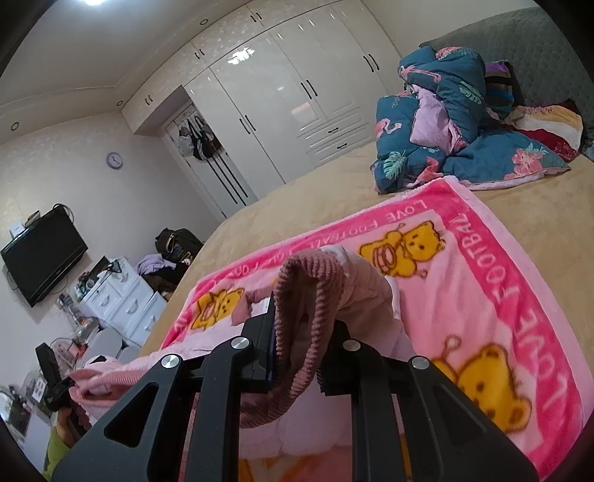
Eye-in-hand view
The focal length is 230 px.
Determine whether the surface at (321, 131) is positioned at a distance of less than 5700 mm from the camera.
Yes

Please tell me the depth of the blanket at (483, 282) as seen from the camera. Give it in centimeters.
29.7 cm or so.

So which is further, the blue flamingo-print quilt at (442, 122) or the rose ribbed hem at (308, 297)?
The blue flamingo-print quilt, I'd say.

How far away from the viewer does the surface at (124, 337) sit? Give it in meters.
Its depth is about 1.163 m.

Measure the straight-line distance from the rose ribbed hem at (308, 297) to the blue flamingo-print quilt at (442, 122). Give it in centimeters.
Around 91.0 cm.

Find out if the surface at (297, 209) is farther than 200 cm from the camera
No

